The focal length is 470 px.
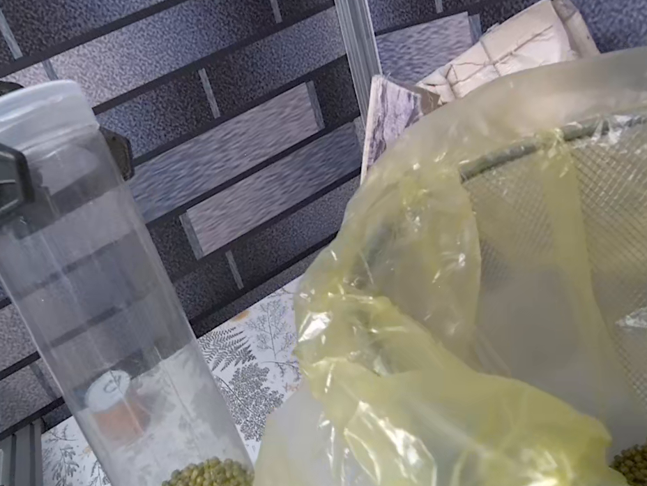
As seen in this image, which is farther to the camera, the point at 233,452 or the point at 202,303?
the point at 202,303

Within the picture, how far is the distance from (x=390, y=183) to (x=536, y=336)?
5.11 inches

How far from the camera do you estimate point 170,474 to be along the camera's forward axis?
0.172 meters

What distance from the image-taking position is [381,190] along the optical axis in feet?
0.878

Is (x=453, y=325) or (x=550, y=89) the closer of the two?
(x=453, y=325)

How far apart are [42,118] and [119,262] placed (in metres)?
0.051

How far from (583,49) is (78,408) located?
543mm

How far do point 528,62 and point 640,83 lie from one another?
0.291m

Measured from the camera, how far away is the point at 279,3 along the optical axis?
76.8 cm

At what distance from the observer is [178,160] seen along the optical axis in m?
0.718

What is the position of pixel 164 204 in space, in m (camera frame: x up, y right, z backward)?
(0.056, -0.256, -0.718)

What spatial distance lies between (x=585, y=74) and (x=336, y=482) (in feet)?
0.817

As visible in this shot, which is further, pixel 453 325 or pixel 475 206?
pixel 475 206

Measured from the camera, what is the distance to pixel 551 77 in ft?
0.962

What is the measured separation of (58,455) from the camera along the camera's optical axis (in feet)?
1.894

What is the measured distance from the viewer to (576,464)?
0.121 metres

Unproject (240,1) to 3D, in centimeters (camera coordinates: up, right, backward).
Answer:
(34.1, -13.4, -72.9)

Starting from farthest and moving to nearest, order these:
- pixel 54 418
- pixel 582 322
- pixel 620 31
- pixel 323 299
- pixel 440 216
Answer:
1. pixel 54 418
2. pixel 620 31
3. pixel 582 322
4. pixel 440 216
5. pixel 323 299

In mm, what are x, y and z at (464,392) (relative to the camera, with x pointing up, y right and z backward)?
(-41, 39, -145)

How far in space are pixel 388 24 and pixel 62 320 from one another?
2.526ft

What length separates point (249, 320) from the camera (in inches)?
29.85

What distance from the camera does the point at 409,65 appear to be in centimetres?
81.1

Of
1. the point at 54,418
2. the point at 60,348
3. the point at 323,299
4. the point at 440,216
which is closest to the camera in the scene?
the point at 60,348
